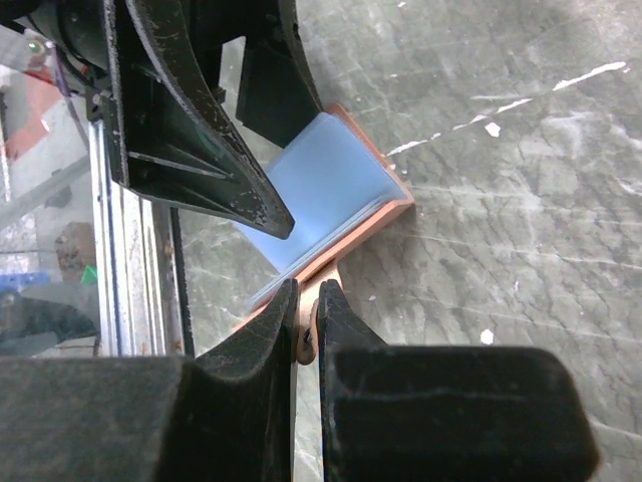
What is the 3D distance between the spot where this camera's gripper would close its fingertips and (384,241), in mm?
100

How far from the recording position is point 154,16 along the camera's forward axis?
134 millimetres

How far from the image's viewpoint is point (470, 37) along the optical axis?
225 millimetres

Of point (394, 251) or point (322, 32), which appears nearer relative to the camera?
point (394, 251)

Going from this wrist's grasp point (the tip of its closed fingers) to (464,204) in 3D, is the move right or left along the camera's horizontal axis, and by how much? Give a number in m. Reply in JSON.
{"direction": "right", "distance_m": 0.079}

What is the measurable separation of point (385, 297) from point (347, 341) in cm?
15.6

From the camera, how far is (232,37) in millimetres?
207

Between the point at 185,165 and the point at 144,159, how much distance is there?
1.9 cm

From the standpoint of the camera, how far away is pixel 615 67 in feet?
0.619

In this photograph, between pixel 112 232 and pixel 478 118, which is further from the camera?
pixel 112 232

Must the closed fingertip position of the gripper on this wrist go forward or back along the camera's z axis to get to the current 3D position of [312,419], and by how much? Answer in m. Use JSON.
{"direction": "back", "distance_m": 0.097}

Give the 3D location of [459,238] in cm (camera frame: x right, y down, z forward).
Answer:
(7.3, 0.0, 21.9)

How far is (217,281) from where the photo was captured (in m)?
0.309

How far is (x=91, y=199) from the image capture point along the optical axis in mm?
447

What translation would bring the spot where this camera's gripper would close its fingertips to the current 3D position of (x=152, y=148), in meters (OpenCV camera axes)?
(-0.076, -0.058, 0.028)

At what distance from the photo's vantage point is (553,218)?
19.7cm

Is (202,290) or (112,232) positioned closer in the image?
(202,290)

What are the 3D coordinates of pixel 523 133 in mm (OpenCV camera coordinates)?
(103, -55, 207)

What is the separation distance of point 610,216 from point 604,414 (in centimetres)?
9.1

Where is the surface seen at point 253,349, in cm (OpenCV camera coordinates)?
(-1.6, 2.3, 8.2)

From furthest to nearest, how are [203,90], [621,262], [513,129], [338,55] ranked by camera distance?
[338,55]
[513,129]
[621,262]
[203,90]

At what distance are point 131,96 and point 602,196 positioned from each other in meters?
0.216

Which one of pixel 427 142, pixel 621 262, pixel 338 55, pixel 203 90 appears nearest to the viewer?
pixel 203 90

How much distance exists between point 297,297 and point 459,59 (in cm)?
18.2

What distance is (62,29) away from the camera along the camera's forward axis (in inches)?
6.90

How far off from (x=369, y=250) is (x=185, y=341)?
0.194 metres

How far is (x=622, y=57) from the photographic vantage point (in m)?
0.188
